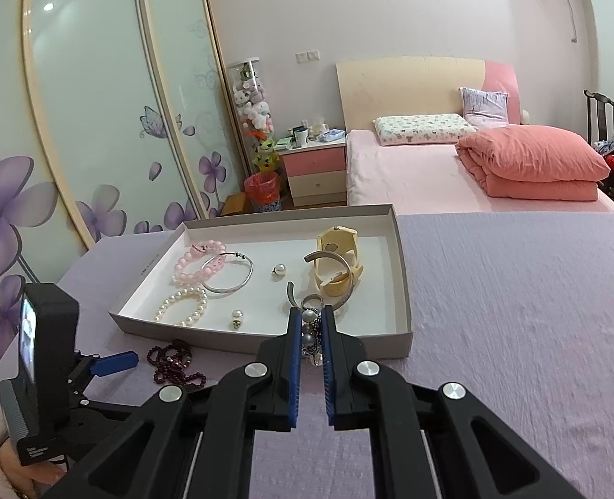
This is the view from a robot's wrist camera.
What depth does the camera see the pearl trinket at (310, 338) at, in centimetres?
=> 11.9 centimetres
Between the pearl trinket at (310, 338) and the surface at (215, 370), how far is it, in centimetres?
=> 15.5 centimetres
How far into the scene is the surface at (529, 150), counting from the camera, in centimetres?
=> 78.5 centimetres
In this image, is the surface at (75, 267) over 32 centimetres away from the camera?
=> yes
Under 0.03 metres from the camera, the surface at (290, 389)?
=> no
